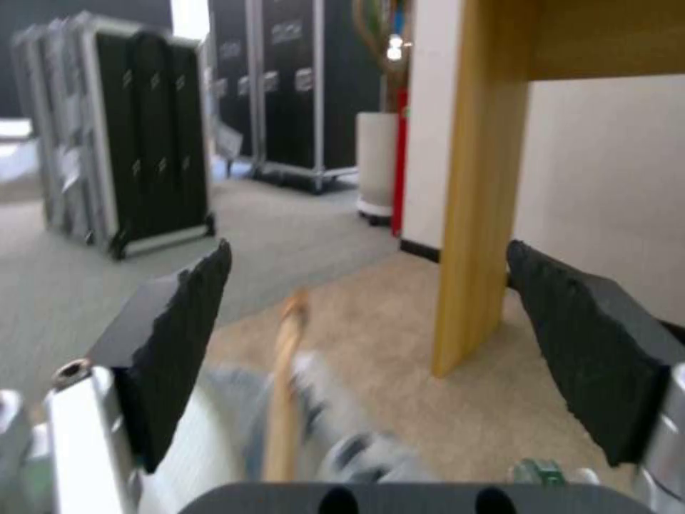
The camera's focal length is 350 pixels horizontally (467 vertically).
Q: Need depth of point 113,98 from the camera.
A) 0.34 meters
B) 0.67 meters
C) 1.31 meters
A: C
Q: How far away from the viewer does point 620,260 sit?
A) 0.56 meters
B) 1.05 meters
A: B
Q: So how far away from us is point 105,109 in this picture?
A) 1.30 meters
B) 2.85 meters
C) 6.24 meters
A: A
Q: From the camera, how far is point 525,84?
A) 1.29 meters
B) 0.90 meters
C) 0.63 meters
D) 1.84 meters
A: B
Q: How far away from the viewer does point 270,70 sit?
A) 2.60 meters
B) 1.29 meters
A: A
Q: How far apart are point 525,84 and point 105,109 in real space, point to point?
A) 0.71 meters
B) 1.45 meters
A: B
Q: Give me the range from the camera to point 28,237.
A) 1.63 meters
B) 1.04 meters
C) 0.66 meters
D) 0.42 meters
A: A
Q: In the actual world, point 28,237 is how far from point 620,260?
A) 3.97 meters
B) 2.44 meters
A: B
